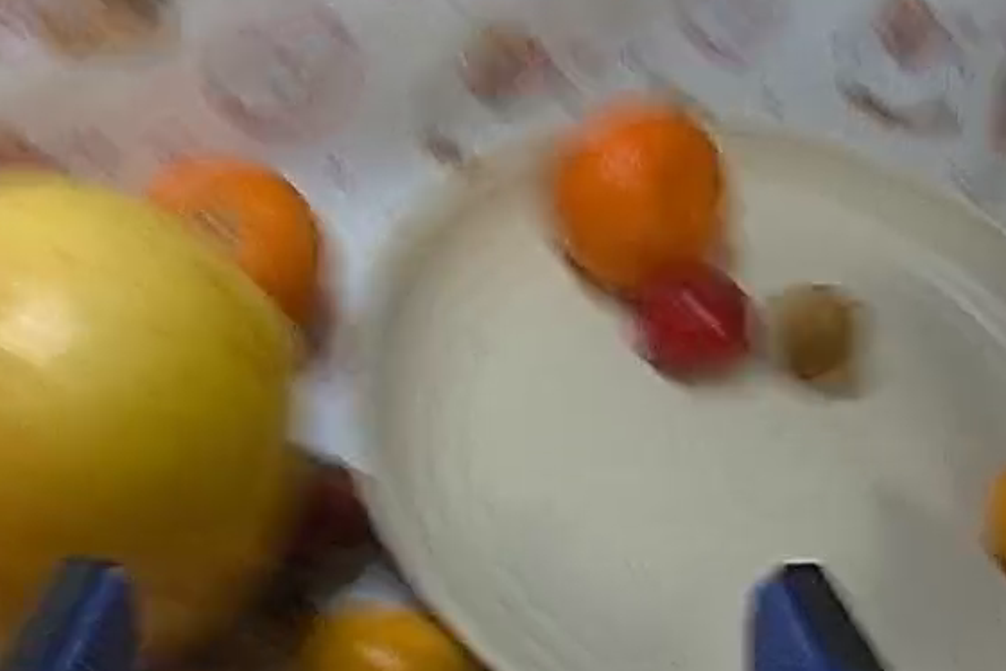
Judged by actual dimensions rather than image size, the smaller of the small orange fruit at (633, 180) and the dark red fruit at (693, 316) is the dark red fruit.
depth from camera, the small orange fruit at (633, 180) vs the big yellow fruit at (56, 374): farther
Against the big yellow fruit at (56, 374), in depth from the camera, the dark red fruit at (693, 316) is farther.
